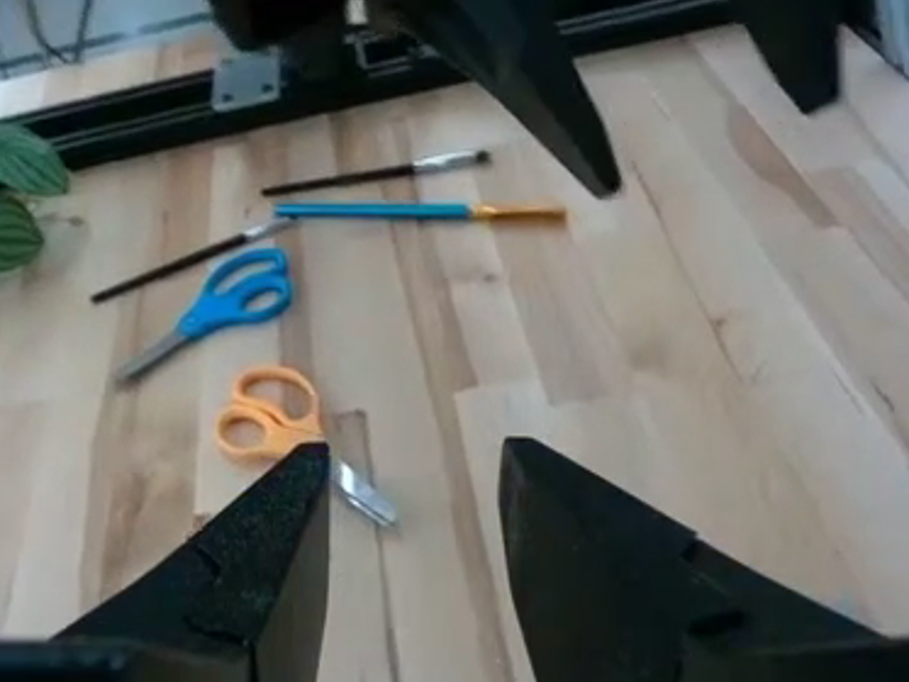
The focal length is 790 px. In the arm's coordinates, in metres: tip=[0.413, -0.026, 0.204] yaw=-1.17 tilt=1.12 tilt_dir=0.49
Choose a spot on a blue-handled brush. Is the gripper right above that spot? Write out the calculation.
Blue-handled brush: pixel (398, 210)
Where the gripper would land: below the picture
Error right in the picture ≈ -0.020 m
Error up in the picture ≈ 0.330 m
Picture right, in the arm's axes = (cos(yaw), sin(yaw)) = (cos(-1.17), sin(-1.17)) = (0.390, -0.921)
Picture up, in the arm's axes = (-sin(yaw), cos(yaw)) = (0.921, 0.390)
Move = error right × picture right + error up × picture up = -0.020 × (0.390, -0.921) + 0.330 × (0.921, 0.390) = (0.296, 0.147) m
Target = tip + move = (0.413, -0.026) + (0.296, 0.147) = (0.709, 0.121) m
Length of the move = √(0.296² + 0.147²) = 0.330 m
Lined up (within 0.02 m)? 0.330 ≥ 0.02, so no
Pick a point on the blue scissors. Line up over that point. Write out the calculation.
Blue scissors: pixel (218, 308)
Where the gripper would land: below the picture
Error right in the picture ≈ -0.128 m
Error up in the picture ≈ 0.266 m
Picture right, in the arm's axes = (cos(yaw), sin(yaw)) = (cos(-1.17), sin(-1.17)) = (0.390, -0.921)
Picture up, in the arm's axes = (-sin(yaw), cos(yaw)) = (0.921, 0.390)
Move = error right × picture right + error up × picture up = -0.128 × (0.390, -0.921) + 0.266 × (0.921, 0.390) = (0.195, 0.222) m
Target = tip + move = (0.413, -0.026) + (0.195, 0.222) = (0.608, 0.196) m
Length of the move = √(0.195² + 0.222²) = 0.295 m
Lined up already (within 0.02 m)? 0.295 ≥ 0.02, so no
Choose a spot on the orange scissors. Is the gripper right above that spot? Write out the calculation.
Orange scissors: pixel (269, 415)
Where the gripper would land: below the picture
Error right in the picture ≈ -0.092 m
Error up in the picture ≈ 0.185 m
Picture right, in the arm's axes = (cos(yaw), sin(yaw)) = (cos(-1.17), sin(-1.17)) = (0.390, -0.921)
Picture up, in the arm's axes = (-sin(yaw), cos(yaw)) = (0.921, 0.390)
Move = error right × picture right + error up × picture up = -0.092 × (0.390, -0.921) + 0.185 × (0.921, 0.390) = (0.135, 0.157) m
Target = tip + move = (0.413, -0.026) + (0.135, 0.157) = (0.548, 0.131) m
Length of the move = √(0.135² + 0.157²) = 0.207 m
Lined up (within 0.02 m)? 0.207 ≥ 0.02, so no
